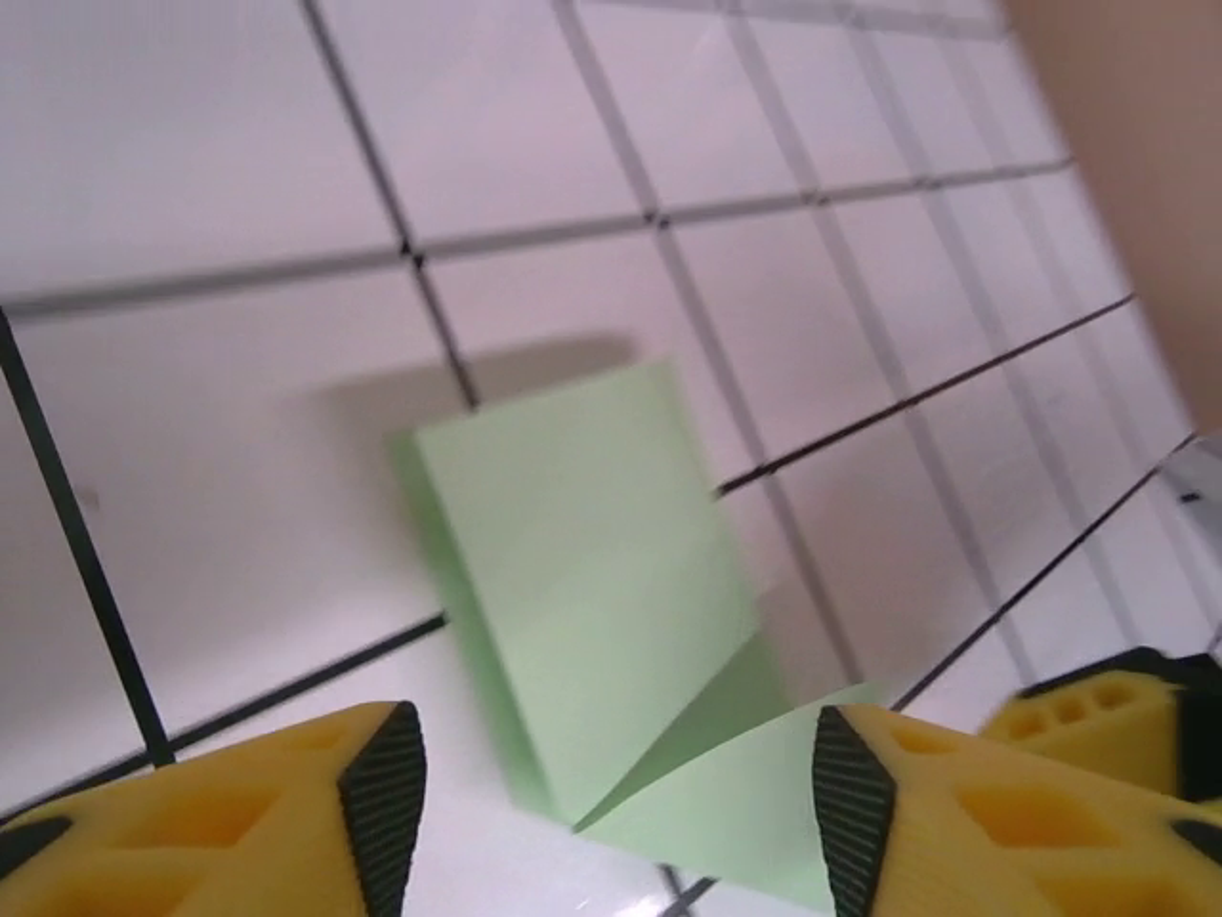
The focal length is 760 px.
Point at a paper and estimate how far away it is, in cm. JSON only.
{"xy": [583, 554], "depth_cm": 22.4}
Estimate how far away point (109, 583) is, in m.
0.159
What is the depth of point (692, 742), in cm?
22.5
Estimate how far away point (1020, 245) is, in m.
0.438
